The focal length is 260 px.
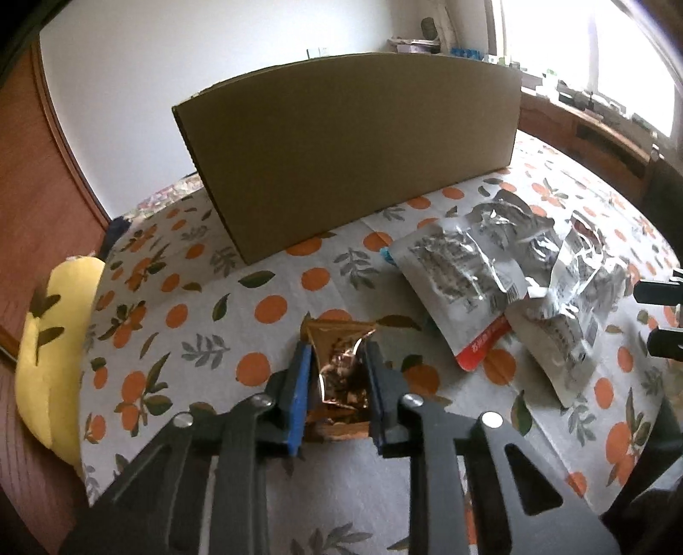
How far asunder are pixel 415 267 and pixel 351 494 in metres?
0.116

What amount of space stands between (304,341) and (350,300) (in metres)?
0.047

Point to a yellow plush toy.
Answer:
(46, 342)

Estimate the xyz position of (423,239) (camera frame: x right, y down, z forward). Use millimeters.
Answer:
(49, -26, 147)

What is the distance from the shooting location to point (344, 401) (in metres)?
0.104

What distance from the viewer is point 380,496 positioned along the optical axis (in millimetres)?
84

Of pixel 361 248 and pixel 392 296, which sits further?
pixel 361 248

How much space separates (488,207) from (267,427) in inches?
7.07

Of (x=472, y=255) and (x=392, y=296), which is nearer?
(x=472, y=255)

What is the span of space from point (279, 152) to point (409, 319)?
12.0cm

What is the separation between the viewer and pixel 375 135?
0.152 meters

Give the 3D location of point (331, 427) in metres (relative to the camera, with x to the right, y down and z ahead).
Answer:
(-0.003, 0.059, 0.097)

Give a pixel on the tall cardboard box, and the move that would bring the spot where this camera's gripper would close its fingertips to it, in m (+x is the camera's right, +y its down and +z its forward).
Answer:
(351,150), offset (0.008, -0.120, 0.023)

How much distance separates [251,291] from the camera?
16.9cm

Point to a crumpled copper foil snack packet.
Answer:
(340, 370)

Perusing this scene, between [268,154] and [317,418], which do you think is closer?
[317,418]

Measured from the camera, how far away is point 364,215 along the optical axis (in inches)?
7.94

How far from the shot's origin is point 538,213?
18.6cm

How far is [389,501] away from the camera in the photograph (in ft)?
0.269

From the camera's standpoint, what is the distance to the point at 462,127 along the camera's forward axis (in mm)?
174
